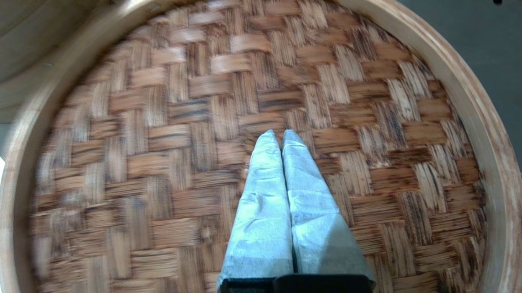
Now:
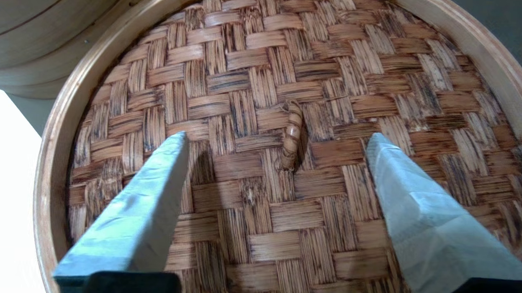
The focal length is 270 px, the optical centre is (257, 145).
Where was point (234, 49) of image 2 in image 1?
[197, 73]
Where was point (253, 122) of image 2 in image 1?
[213, 156]
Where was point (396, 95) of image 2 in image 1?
[360, 127]
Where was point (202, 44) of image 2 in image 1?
[165, 66]
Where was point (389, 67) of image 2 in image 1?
[355, 95]
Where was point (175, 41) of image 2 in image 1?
[138, 61]
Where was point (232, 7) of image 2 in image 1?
[199, 23]
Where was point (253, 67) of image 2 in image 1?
[216, 95]
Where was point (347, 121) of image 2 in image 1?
hidden
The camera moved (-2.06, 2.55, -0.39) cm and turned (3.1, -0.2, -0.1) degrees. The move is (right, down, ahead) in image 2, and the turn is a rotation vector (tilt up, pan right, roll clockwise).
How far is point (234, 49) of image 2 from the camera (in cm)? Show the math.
Match in image 1: (197, 73)
Lens distortion: small
Without the rotation = (197, 73) rotated by (-3.1, 0.2, 0.1) degrees = (199, 88)
Shift in y = 88 - 49 = 39 px
Pixels from centre = 88 - 145 = -57 px
Depth = (focal length · move down - pixels from centre · move ahead) / shift = (270 · 2.55 - (-57) · (-0.39)) / 39 = (688.5 - 22.23) / 39 = 666.27 / 39 = 17.1 cm
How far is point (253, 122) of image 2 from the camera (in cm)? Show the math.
Match in image 1: (213, 156)
Lens distortion: small
Without the rotation = (213, 156) rotated by (-3.1, 0.2, 0.1) degrees = (214, 171)
Shift in y = 171 - 122 = 49 px
Pixels from centre = 171 - 145 = 26 px
Depth = (focal length · move down - pixels from centre · move ahead) / shift = (270 · 2.55 - 26 · (-0.39)) / 49 = (688.5 - (-10.14)) / 49 = 698.64 / 49 = 14.3 cm
